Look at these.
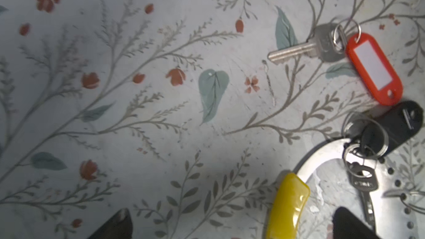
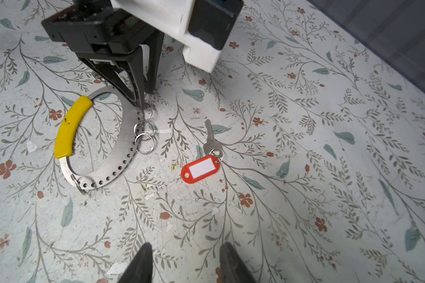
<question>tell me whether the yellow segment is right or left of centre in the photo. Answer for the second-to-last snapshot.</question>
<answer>Right.</answer>
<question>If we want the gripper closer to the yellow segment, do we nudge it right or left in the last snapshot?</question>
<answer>Left.</answer>
